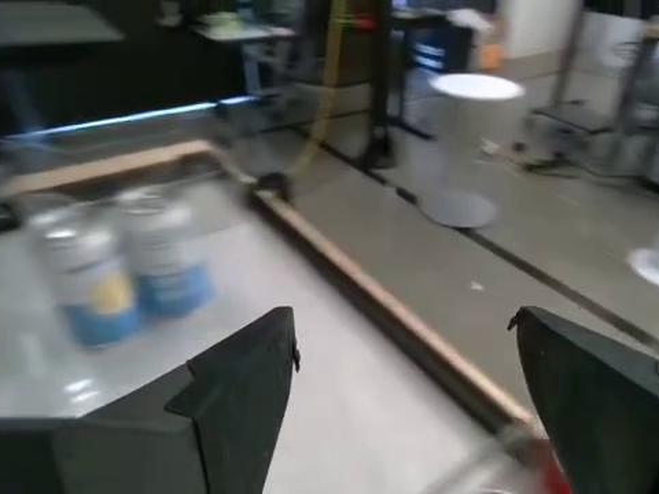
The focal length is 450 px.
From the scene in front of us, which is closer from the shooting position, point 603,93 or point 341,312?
point 341,312

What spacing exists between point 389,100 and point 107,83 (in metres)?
1.729

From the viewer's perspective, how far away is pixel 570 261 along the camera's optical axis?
6.671 feet

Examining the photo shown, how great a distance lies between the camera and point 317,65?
11.568 ft

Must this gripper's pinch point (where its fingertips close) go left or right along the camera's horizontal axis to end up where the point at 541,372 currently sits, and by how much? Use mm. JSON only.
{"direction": "right", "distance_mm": 24}

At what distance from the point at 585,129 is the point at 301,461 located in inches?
143.77

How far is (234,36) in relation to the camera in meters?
2.336

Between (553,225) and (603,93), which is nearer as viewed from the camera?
(553,225)

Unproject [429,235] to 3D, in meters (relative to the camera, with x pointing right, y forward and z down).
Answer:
(0.506, 2.233, -0.058)

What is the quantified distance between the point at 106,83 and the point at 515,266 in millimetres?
2597

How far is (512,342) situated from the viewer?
5.288 ft

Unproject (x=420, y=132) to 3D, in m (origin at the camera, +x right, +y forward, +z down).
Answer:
(0.718, 3.455, -0.894)

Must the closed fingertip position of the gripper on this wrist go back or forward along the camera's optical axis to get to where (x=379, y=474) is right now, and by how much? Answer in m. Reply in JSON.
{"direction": "forward", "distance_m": 0.214}

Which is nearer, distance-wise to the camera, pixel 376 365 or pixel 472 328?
pixel 376 365

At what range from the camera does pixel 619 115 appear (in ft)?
9.995

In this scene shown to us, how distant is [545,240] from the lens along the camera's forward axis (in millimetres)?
2187

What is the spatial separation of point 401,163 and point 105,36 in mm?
2161

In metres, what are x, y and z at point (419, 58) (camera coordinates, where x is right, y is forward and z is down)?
(0.891, 4.352, -1.857)

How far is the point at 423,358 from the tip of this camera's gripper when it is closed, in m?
0.306

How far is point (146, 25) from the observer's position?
2.733m

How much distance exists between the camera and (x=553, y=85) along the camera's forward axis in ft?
13.505

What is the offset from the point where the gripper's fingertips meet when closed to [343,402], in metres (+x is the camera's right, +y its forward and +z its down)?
(-0.007, 0.266, 0.111)

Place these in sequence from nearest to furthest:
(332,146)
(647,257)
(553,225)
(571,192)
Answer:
(647,257) < (553,225) < (571,192) < (332,146)

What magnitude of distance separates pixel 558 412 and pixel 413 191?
8.649 ft

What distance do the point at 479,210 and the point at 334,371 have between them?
2.227m

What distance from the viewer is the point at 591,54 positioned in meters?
3.889

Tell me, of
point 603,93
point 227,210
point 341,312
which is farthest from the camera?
point 603,93
